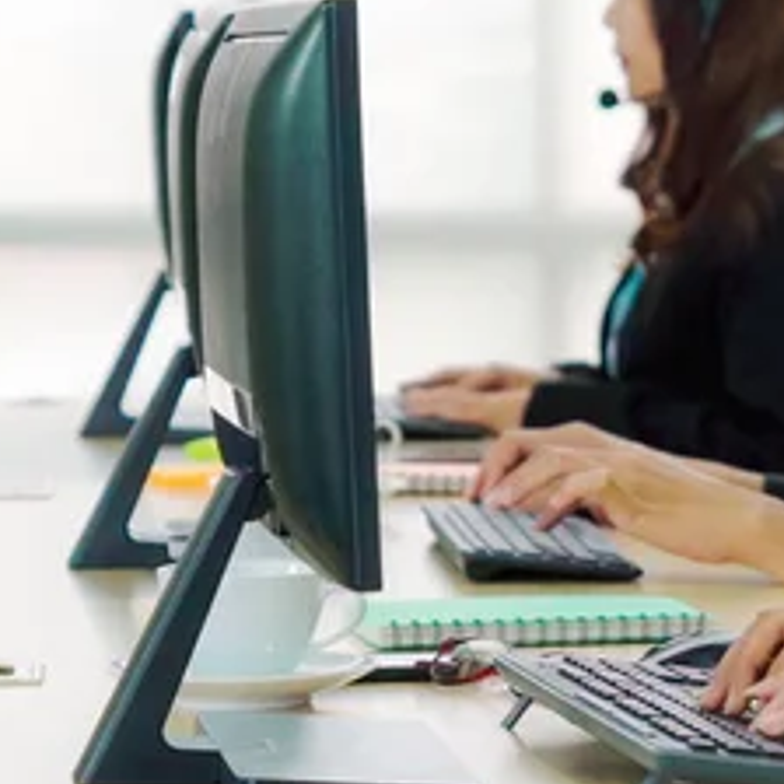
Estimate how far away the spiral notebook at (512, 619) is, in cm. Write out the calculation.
Endpoints: (362, 624), (705, 617)
Real size ≈ 24.8 cm
Size in pixels = √((705 - 362)² + (624 - 617)²) = 343 px
Focal length ≈ 2910 px
Distance from the camera = focal length · real size / size in pixels = 2910 · 24.8 / 343 = 210.4 cm
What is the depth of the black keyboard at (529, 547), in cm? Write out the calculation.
Endpoints: (434, 539), (642, 571)
Real size ≈ 17.5 cm
Size in pixels = √((642 - 434)² + (571 - 539)²) = 210 px
Distance from the camera = focal length · real size / size in pixels = 2910 · 17.5 / 210 = 242.5 cm
